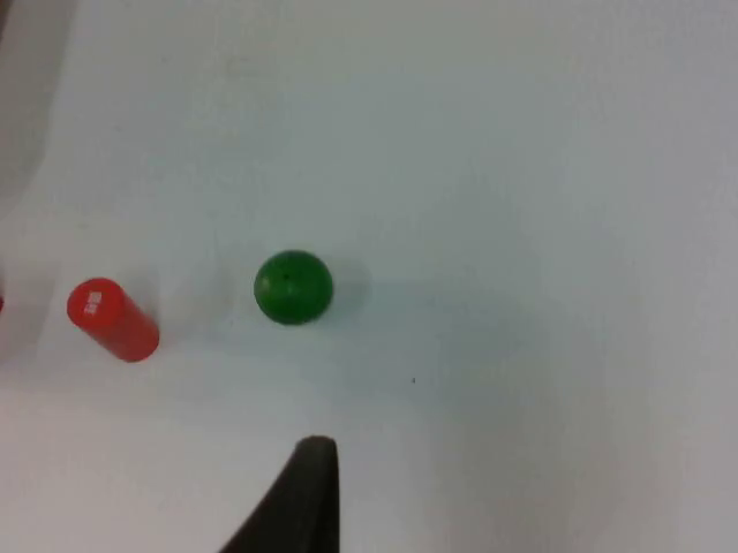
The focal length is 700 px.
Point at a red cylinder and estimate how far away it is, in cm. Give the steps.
Position in the image: (98, 305)
Edges: (95, 339), (131, 302)
Size in pixels = √((131 - 95)² + (339 - 302)²) = 52 px
Real size ≈ 2.5 cm
Depth = focal length × real size / size in pixels = 700 × 2.5 / 52 = 33.7 cm
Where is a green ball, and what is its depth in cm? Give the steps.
Position in the image: (293, 285)
Edges: (254, 287), (332, 287)
Size in pixels = 332 - 254 = 78 px
Real size ≈ 4.3 cm
Depth = focal length × real size / size in pixels = 700 × 4.3 / 78 = 38.6 cm
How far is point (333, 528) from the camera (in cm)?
10.1
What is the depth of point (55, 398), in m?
0.399
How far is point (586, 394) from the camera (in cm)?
38.1
